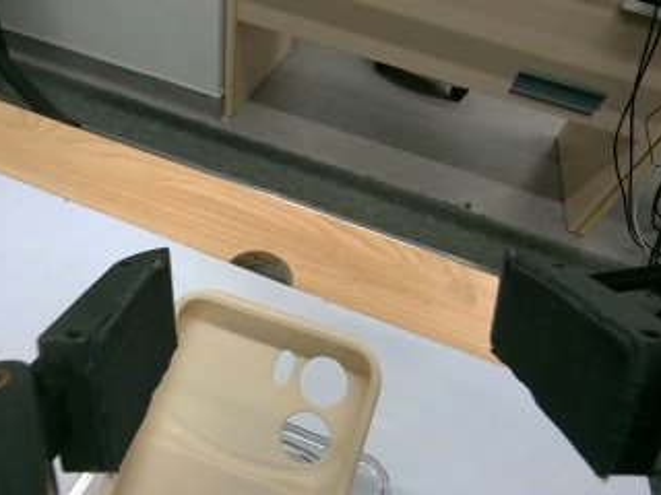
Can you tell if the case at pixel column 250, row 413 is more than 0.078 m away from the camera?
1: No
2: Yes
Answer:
2
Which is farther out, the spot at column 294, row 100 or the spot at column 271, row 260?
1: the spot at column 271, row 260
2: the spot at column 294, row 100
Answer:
2
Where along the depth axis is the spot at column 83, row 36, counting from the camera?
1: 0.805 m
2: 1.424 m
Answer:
2
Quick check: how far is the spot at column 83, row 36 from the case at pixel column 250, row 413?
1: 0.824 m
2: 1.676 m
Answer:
2
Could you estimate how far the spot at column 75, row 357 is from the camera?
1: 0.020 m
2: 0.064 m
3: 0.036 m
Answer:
2
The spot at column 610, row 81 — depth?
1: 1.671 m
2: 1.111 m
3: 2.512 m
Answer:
2
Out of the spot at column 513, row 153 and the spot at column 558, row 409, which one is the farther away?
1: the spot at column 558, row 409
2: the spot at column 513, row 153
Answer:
2
